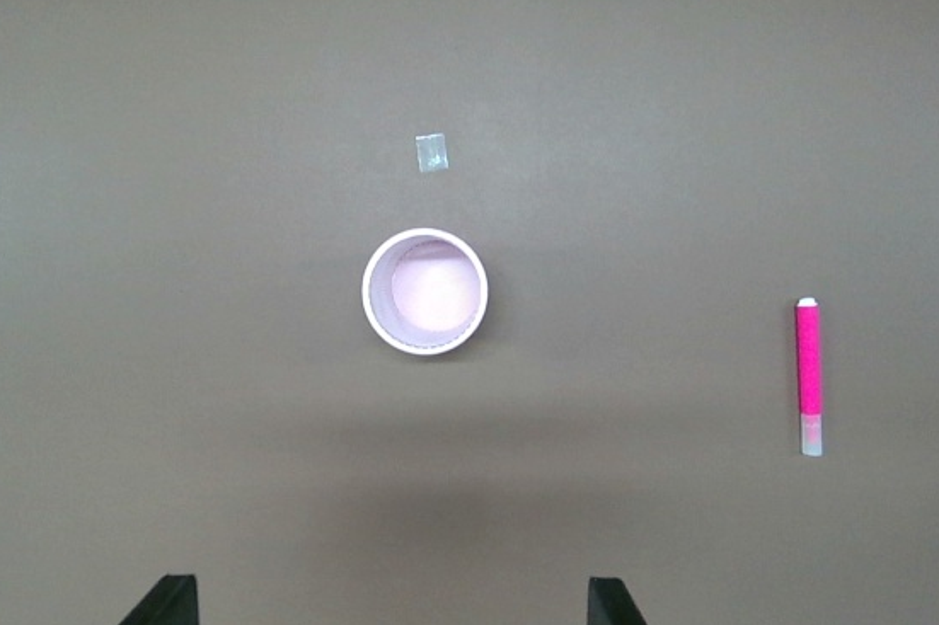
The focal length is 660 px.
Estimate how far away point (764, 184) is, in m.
0.540
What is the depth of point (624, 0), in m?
0.530
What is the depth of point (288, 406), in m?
0.592
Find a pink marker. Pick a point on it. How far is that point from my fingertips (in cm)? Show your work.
Where the fingertips would meet: at (395, 592), depth ≈ 16.4 cm
Pink marker: at (808, 319), depth ≈ 54.4 cm
Ahead = object depth - fingertip depth = 54.4 - 16.4 = 38.0 cm
Right of the fingertips ≈ 31.9 cm
Down from the fingertips ≈ -8.2 cm
Straight-line distance = √(ahead² + right² + down²) = √(38.0² + 31.9² + (-8.2)²) = 50.3 cm
